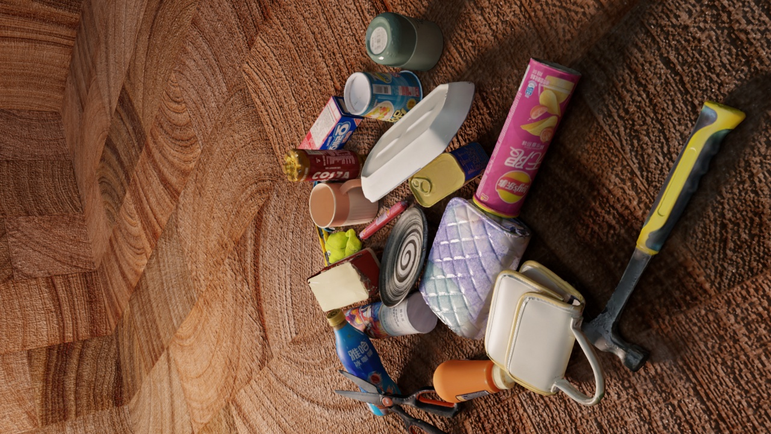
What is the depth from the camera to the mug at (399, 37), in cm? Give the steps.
Edge pixels: (365, 33), (442, 52)
True span across the view ~ 12.9 cm
Span in the image = sqrt((442 - 365)**2 + (52 - 33)**2) = 79 px
Focal length ~ 550 px
Depth = focal length * true span / span in the image = 550 * 12.9 / 79 = 89.8 cm
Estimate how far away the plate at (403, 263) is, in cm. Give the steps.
Edge pixels: (414, 206), (393, 305)
True span across the view ~ 17.4 cm
Span in the image = sqrt((414 - 393)**2 + (305 - 206)**2) = 101 px
Depth = focal length * true span / span in the image = 550 * 17.4 / 101 = 94.8 cm
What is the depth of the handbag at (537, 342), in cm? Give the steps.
Edge pixels: (541, 264), (541, 394)
True span across the view ~ 17.3 cm
Span in the image = 394 - 264 = 130 px
Depth = focal length * true span / span in the image = 550 * 17.3 / 130 = 73.2 cm
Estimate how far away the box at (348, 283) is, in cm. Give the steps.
Edge pixels: (314, 295), (379, 264)
True span across the view ~ 14.0 cm
Span in the image = sqrt((379 - 314)**2 + (295 - 264)**2) = 72 px
Depth = focal length * true span / span in the image = 550 * 14.0 / 72 = 106.9 cm
